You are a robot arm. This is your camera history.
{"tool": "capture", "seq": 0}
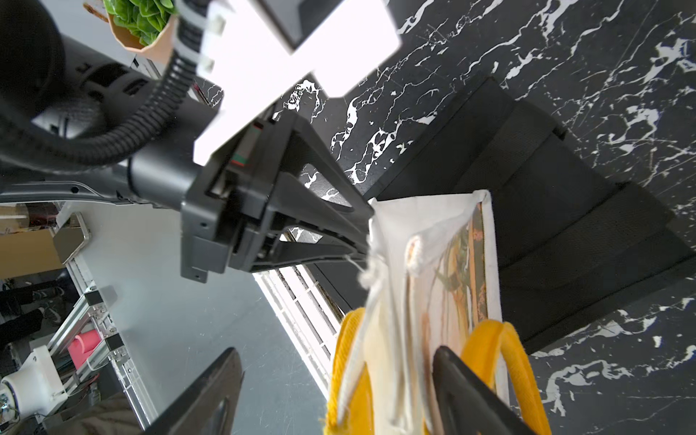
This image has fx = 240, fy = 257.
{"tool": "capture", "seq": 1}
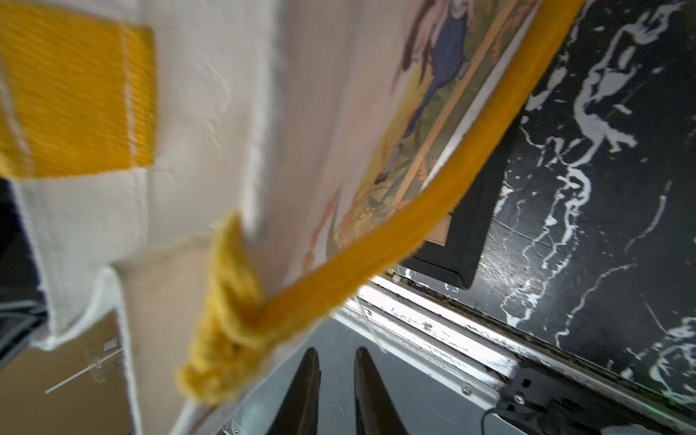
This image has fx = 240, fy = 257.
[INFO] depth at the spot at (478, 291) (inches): 9.7
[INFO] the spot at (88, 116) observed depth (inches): 3.2
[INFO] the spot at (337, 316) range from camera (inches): 13.6
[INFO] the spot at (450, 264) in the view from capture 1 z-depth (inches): 10.0
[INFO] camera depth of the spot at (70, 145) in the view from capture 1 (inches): 3.2
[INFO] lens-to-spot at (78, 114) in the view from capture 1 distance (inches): 3.1
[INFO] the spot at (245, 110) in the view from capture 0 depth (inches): 3.7
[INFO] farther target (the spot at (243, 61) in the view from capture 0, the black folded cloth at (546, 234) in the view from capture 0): black folded cloth at (546, 234) in the view from capture 0
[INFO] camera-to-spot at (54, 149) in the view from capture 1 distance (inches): 3.1
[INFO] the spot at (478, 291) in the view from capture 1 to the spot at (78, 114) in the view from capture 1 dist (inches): 11.8
